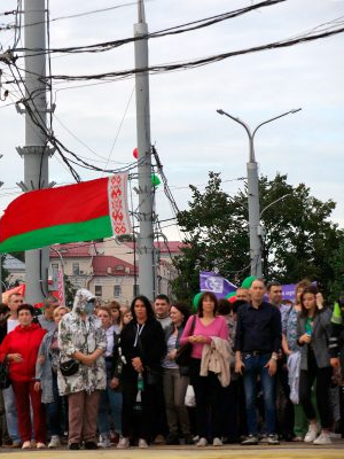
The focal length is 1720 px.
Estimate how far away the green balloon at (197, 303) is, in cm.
1998.4
